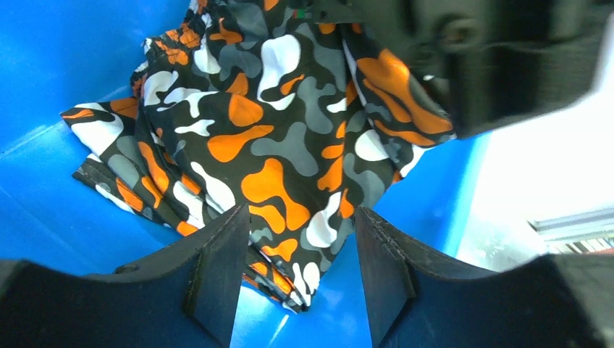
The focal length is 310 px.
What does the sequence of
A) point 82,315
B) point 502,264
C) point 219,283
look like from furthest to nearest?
point 502,264, point 219,283, point 82,315

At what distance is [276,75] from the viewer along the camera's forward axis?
0.785 feet

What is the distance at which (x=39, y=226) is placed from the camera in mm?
202

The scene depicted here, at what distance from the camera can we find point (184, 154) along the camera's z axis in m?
0.213

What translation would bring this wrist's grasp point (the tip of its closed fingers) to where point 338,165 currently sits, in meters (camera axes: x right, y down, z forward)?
(0.029, -0.026, 0.105)

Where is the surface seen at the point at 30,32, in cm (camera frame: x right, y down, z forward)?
(-15.6, -8.0, 17.5)

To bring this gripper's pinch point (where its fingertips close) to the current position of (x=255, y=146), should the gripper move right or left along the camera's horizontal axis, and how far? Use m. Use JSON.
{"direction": "left", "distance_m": 0.036}

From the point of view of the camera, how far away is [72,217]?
0.213 m

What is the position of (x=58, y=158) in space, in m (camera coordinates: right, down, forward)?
(-0.178, -0.012, 0.221)

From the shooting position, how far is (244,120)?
23.8cm

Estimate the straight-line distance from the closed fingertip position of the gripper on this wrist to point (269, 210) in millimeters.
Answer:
89

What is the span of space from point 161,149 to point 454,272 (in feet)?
0.673

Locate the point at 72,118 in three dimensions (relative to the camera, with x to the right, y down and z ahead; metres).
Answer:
(-0.156, -0.037, 0.205)

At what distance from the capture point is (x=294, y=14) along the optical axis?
23.1 cm

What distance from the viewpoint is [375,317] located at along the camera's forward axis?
108 millimetres

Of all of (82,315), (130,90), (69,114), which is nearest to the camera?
(82,315)

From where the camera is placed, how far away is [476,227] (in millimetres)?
441

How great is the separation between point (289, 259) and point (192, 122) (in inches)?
4.86

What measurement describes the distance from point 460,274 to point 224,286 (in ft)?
0.246

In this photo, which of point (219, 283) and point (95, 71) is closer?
point (219, 283)

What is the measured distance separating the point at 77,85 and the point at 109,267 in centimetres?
13.5

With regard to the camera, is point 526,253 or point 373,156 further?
point 526,253

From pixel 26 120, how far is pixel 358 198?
0.250m

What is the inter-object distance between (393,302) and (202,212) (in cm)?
16.3

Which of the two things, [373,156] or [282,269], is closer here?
[282,269]

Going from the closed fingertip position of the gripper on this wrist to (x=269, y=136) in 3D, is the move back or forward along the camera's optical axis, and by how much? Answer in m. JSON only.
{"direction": "forward", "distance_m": 0.094}

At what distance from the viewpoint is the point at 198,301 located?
8.2 cm
